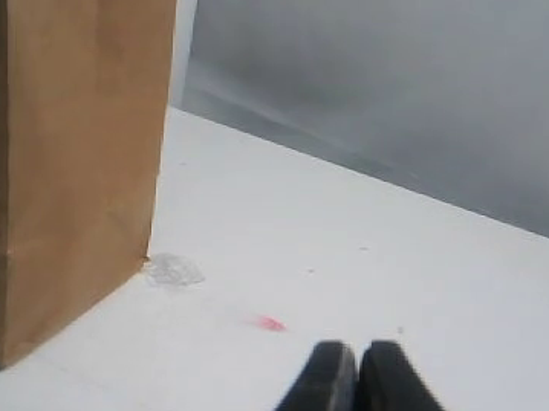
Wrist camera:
(1) am i right that the bag near (3, 103) is further from camera than pixel (256, 338)
Reply YES or NO.
Solution: NO.
(2) Which is the far one, pixel (282, 211) or pixel (159, 40)?
Solution: pixel (282, 211)
(3) Is pixel (480, 141) more in the foreground than pixel (201, 297)? Reply YES or NO.
Solution: NO.
(4) Let me know the depth of pixel (477, 309). Give it in inches. Just the number.
Solution: 21.6
(5) What is the distance between the camera and pixel (61, 228)? Give it in inches. Just the number.
Solution: 16.5
